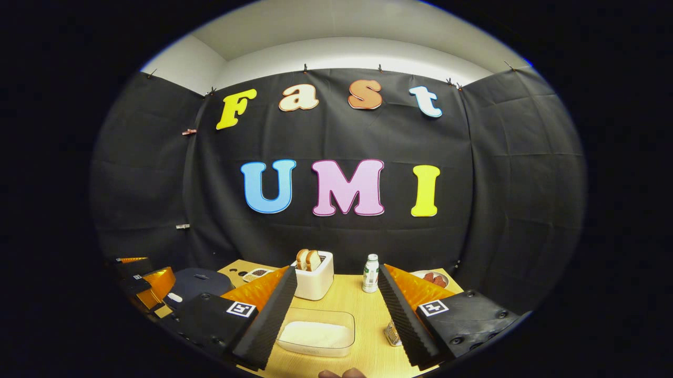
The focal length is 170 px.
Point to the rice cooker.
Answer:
(197, 283)

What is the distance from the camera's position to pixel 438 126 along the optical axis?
840 millimetres

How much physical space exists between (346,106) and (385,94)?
11.13 inches

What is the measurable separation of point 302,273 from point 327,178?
0.52 meters

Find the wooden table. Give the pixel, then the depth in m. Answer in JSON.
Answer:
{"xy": [363, 315], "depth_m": 0.436}

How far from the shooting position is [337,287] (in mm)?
634

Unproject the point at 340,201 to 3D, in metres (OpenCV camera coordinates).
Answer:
(0.016, 0.046, 0.848)

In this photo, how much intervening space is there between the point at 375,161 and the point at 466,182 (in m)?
0.62

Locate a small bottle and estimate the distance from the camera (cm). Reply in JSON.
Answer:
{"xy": [370, 273], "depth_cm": 57.2}

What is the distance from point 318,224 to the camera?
0.85 meters

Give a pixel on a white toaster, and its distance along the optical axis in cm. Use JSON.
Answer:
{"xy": [314, 281], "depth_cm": 50.9}

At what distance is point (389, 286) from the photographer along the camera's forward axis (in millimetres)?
99

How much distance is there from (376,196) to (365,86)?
2.573ft

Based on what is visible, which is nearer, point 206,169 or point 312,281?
point 312,281

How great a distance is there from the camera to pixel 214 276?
1.146 ft

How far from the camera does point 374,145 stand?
0.85 m

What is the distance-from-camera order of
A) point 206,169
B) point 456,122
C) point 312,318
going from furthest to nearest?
point 456,122
point 206,169
point 312,318

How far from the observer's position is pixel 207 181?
0.76m

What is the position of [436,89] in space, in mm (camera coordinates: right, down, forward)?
(716, -853, 835)

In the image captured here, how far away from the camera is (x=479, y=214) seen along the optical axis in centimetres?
74.0
